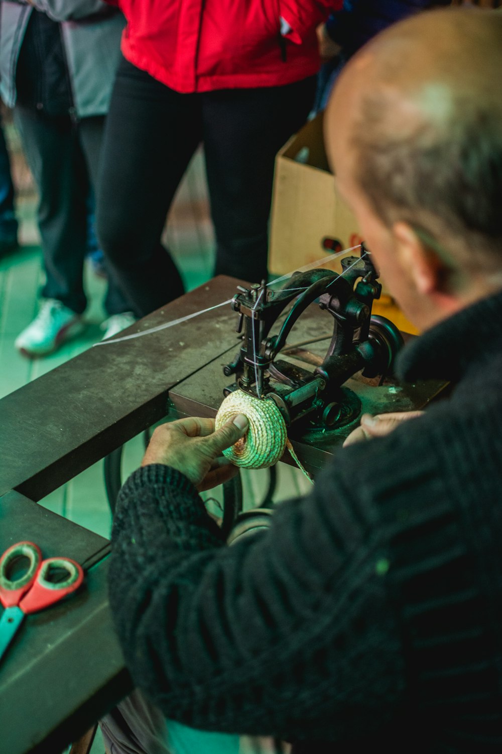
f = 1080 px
### Camera-to-white thread at (x=230, y=300) range? (Unit: cm) Number only.
179

### Could you tell me how far apart the white thread at (x=230, y=300) and the cardboard box at (x=306, y=205) really are? (Unit: cm) Number only.
79

### What's the distance from my viewpoint to pixel (x=71, y=538)? (Unit: cm) Number only.
140

### In the actual world, pixel (x=500, y=620) is how far from the knit sleeve at (x=254, y=611)? (Unit: cm) Number only.
25

### distance camera the knit sleeve at (x=254, y=611)
(Unit: cm) Number only.
112

### Say the depth of the cardboard box at (x=306, y=205). (Unit: cm) Number only.
251

### How far into the scene is the black trousers at (x=165, y=160), counting from the camera? (Unit: cm) Number only.
216

